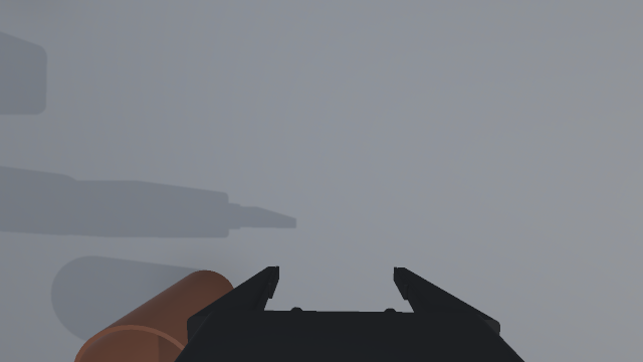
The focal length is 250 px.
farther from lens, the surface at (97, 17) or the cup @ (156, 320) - the surface at (97, 17)
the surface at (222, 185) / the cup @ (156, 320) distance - 4.3 inches
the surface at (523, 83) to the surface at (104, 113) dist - 14.2 inches
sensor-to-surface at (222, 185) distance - 8.8 inches
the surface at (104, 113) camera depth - 8.5 inches
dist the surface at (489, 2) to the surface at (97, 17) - 12.7 inches
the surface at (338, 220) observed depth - 8.9 inches
